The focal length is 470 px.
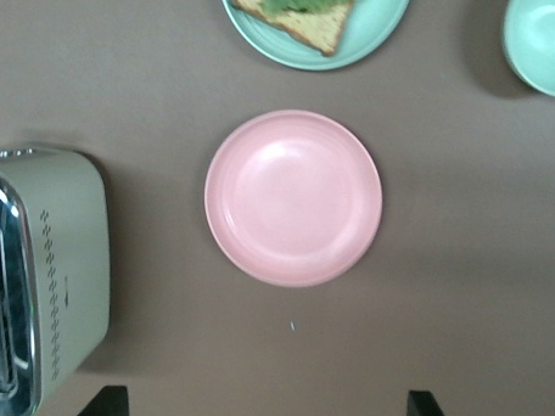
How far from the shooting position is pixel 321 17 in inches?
19.35

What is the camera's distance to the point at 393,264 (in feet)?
1.826

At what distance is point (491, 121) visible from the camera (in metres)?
0.517

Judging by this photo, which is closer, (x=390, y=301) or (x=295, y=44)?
(x=295, y=44)

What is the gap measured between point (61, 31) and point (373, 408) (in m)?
0.582

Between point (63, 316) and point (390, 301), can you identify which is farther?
point (390, 301)

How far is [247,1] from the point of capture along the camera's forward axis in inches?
19.42

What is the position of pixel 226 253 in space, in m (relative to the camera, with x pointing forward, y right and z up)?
(0.552, -0.059, -0.054)

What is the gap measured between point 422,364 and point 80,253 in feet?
1.387

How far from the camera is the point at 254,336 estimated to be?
0.587 m

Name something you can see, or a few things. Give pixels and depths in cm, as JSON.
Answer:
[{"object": "pale pink plate", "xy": [295, 197], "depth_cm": 54.7}]

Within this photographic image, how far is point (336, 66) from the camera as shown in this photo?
0.501m

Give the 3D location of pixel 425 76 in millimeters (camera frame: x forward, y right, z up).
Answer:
(514, 161, 143)

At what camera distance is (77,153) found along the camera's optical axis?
1.756ft

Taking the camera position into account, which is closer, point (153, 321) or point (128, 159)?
point (128, 159)

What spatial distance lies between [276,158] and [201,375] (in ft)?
0.972

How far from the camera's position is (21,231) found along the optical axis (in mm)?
400

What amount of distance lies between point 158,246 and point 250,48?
25.3 cm
